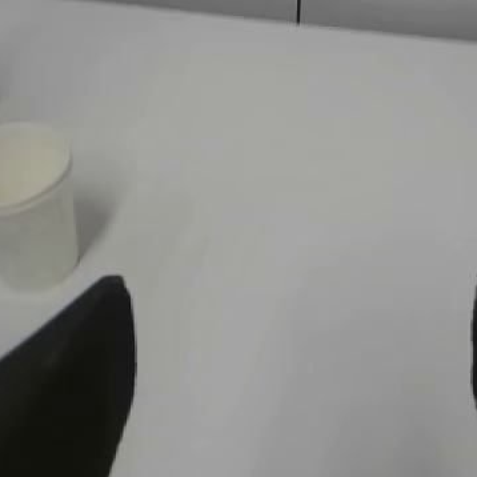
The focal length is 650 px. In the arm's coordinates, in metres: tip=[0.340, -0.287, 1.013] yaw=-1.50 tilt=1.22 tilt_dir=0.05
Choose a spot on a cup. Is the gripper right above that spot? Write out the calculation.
Cup: at (15, 203)
Where the gripper would land: below the picture
Gap right in the picture ≈ -0.146 m
Gap up in the picture ≈ 0.186 m
Picture right, in the arm's axes = (cos(yaw), sin(yaw)) = (cos(-1.50), sin(-1.50)) = (0.071, -0.997)
Picture up, in the arm's axes = (-sin(yaw), cos(yaw)) = (0.997, 0.071)
Move = gap right × picture right + gap up × picture up = -0.146 × (0.071, -0.997) + 0.186 × (0.997, 0.071) = (0.175, 0.159) m
New position = tip + move = (0.340, -0.287) + (0.175, 0.159) = (0.515, -0.128) m
Length of the move = √(0.175² + 0.159²) = 0.236 m
Lined up (within 0.02 m)? 0.236 ≥ 0.02, so no
